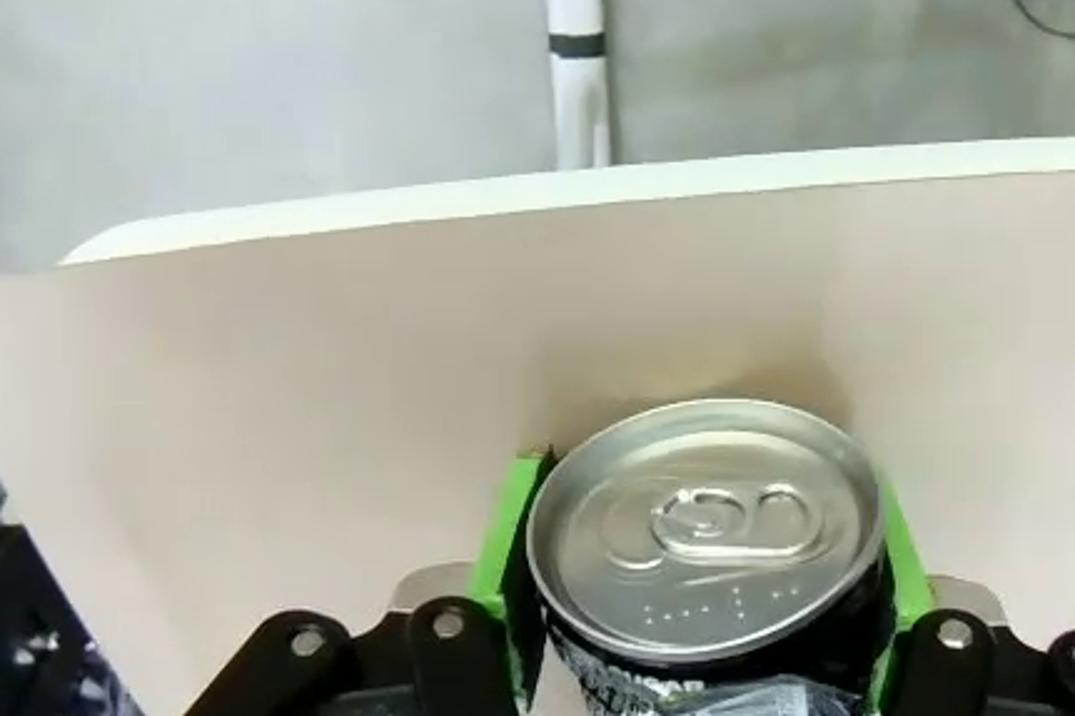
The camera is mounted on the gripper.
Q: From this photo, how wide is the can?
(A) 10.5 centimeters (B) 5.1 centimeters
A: B
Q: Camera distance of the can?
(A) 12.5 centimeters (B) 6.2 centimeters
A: A
